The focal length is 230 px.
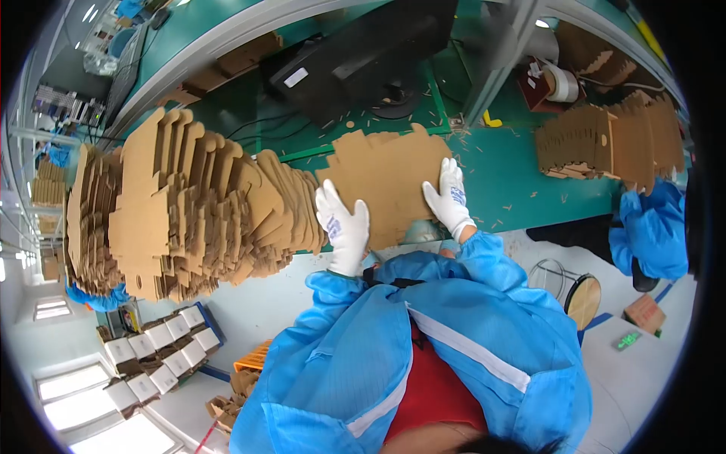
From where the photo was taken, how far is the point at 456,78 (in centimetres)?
56.6

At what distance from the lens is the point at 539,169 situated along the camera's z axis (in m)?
0.501

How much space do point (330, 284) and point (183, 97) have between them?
3.307ft

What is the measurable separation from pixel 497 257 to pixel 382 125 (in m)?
0.473

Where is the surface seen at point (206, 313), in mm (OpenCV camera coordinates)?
(-1268, 824, 1694)

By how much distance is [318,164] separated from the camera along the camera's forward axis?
67.6cm

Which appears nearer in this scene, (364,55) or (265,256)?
(364,55)

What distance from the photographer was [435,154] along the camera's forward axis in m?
0.501

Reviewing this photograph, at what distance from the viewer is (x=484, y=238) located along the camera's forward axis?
1.184 ft

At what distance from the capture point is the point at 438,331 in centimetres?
18.7

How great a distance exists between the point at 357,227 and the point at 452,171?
0.807ft

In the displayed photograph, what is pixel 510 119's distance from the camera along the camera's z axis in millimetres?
529

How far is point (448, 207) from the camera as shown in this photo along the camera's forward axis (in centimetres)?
41.1

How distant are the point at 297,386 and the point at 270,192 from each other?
325 mm

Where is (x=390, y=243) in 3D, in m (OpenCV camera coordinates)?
(0.095, 0.049, 0.516)

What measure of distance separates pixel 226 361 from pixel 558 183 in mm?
2630

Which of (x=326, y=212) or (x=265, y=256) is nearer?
(x=326, y=212)

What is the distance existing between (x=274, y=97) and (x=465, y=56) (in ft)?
2.204

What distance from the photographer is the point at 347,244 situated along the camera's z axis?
1.299ft

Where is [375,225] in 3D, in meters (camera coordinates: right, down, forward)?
(0.061, 0.008, 0.511)
